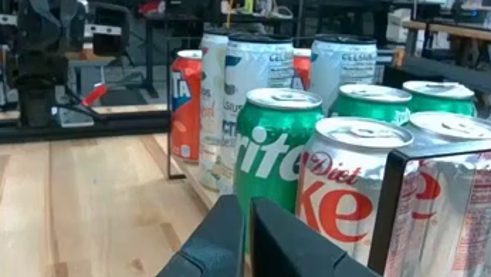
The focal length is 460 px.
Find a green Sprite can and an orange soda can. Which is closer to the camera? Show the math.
Green Sprite can: at (446, 97), depth ≈ 35.3 cm
Orange soda can: at (188, 66), depth ≈ 49.4 cm
Compare the depths: 35.3 < 49.4
Closer: green Sprite can
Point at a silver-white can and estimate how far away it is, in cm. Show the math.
Position in the image: (345, 54)
Opposite edges: (310, 71), (373, 75)
Apparent span = √((373 − 310)² + (75 − 71)²) = 63 px
Physical span ≈ 5.2 cm
Depth = focal length × physical span ÷ apparent span = 460 × 5.2 ÷ 63 = 38.0 cm
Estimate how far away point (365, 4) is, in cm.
468.6
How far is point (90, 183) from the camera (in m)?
0.553
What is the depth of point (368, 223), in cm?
24.5
